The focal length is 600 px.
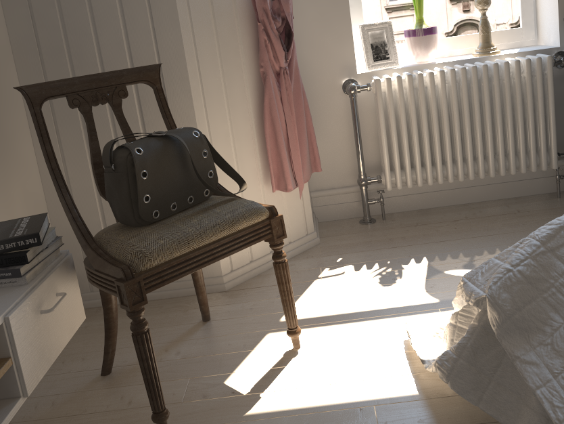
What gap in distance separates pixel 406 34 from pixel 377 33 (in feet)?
0.45

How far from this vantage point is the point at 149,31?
2071 millimetres

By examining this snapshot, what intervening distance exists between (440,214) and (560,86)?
82 cm

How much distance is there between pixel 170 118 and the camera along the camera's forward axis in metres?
1.96

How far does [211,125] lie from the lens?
2.21 m

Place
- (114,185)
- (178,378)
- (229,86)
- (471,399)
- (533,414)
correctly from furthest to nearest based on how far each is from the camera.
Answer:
(229,86), (178,378), (114,185), (471,399), (533,414)

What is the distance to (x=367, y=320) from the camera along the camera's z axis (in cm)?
197

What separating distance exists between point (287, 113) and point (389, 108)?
51cm

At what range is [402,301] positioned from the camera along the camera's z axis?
205 cm

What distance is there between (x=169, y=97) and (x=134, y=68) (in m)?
0.24

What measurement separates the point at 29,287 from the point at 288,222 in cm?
128

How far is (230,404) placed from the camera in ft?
5.46

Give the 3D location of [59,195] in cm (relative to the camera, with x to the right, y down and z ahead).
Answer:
(-62, -5, 169)

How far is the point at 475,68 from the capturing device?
254 cm

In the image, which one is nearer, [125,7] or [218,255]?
[218,255]

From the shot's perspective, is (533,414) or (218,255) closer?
(533,414)

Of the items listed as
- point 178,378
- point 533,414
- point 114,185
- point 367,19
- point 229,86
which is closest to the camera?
point 533,414

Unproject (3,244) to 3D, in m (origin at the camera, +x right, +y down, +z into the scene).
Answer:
(-0.66, 0.08, 1.47)

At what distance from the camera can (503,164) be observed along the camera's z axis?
267 centimetres

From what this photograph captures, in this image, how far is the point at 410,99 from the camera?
2596 millimetres

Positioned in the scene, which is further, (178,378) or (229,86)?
(229,86)

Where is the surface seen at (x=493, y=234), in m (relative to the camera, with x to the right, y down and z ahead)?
(0.88, 0.09, 2.49)

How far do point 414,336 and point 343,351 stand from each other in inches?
8.6
